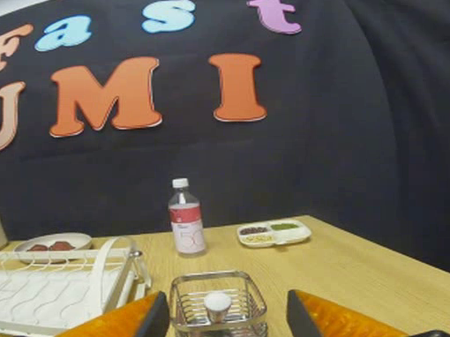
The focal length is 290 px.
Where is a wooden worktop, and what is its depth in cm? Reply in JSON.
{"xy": [423, 281], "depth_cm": 31.2}
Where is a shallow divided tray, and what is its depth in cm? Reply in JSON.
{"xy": [273, 231], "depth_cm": 62.7}
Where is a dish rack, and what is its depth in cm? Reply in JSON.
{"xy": [16, 289], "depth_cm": 36.2}
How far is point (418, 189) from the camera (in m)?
0.75
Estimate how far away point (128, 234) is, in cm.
77.7
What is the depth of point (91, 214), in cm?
76.3
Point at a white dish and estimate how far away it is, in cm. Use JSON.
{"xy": [53, 244], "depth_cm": 62.1}
